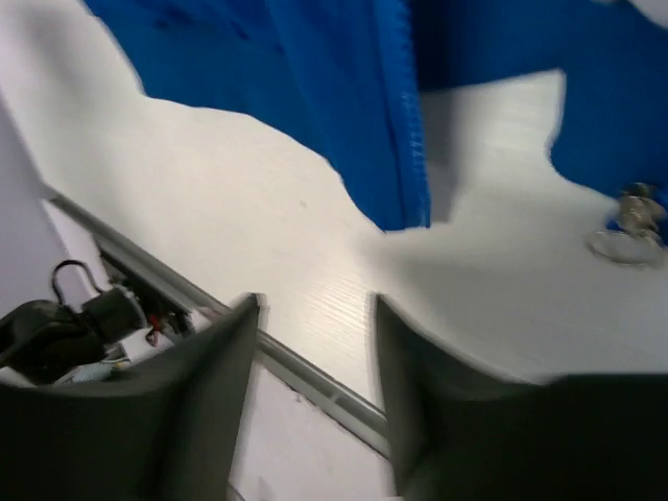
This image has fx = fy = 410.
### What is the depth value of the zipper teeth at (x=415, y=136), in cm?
About 13.1 centimeters.

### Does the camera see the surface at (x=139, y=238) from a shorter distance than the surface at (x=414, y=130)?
Nope.

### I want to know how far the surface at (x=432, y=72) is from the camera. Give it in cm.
About 13.6 centimeters.

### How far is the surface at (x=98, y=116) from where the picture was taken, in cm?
About 35.9 centimeters.

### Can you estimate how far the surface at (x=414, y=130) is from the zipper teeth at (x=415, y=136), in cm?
About 0.2 centimeters.

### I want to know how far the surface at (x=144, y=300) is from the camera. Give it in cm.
About 50.9 centimeters.

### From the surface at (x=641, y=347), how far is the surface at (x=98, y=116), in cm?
About 41.4 centimeters.

